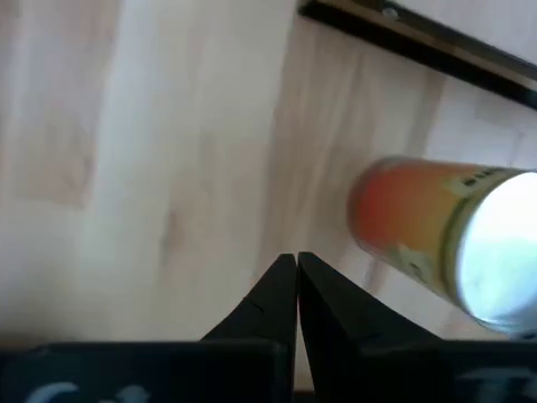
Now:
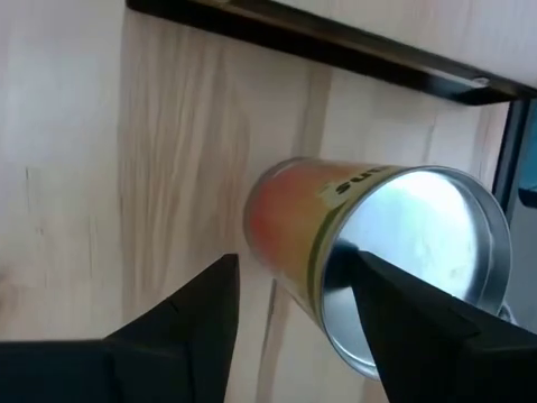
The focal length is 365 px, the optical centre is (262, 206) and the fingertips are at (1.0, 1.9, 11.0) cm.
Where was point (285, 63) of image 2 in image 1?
[409, 69]
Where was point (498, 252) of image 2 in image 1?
out of view
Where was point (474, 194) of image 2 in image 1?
out of view
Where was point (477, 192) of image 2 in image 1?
out of view
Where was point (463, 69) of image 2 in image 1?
out of view
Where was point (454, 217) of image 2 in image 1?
out of view
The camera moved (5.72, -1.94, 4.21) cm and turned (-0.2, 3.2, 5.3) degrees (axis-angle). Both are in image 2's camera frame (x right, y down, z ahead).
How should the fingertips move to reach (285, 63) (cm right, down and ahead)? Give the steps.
Match in image 1: (409, 69)
Lens distortion: small
With the camera's turn undone = (409, 69) rotated by (0.2, -3.2, -5.3) degrees = (373, 58)
Shift in x = 373 - 285 = 88 px
Pixels from centre = 373 - 262 = 111 px
Depth = (focal length · move right - pixels from centre · move ahead) / shift = (365 · 5.72 - 111 · 4.21) / 88 = (2087.8 - 467.31) / 88 = 1620.49 / 88 = 18.4 cm
Right of the camera = (x - centre x) · depth / focal length = (285 - 262) · 18.4 / 365 = 1.2 cm
Down from the camera = (y - centre y) · depth / focal length = (63 - 206) · 18.4 / 365 = -7.2 cm
From the fingertips = (right, down, depth) - fingertips = (1.2, -7.2, 18.4) - (1.0, 1.9, 11.0) = (0.2, -9.1, 7.4) cm
Between the fingers? no
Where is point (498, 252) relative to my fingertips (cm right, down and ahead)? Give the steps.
Match in image 1: out of view, so can't triangulate
Depth by eye ≈ 12.1 cm
Right of the camera = (x - centre x) · depth / focal length = (498 - 262) · 12.1 / 365 = 7.8 cm
Down from the camera = (y - centre y) · depth / focal length = (252 - 206) · 12.1 / 365 = 1.5 cm
From the fingertips = (right, down, depth) - fingertips = (7.8, 1.5, 12.1) - (1.0, 1.9, 11.0) = (6.8, -0.4, 1.1) cm
Between the fingers? no
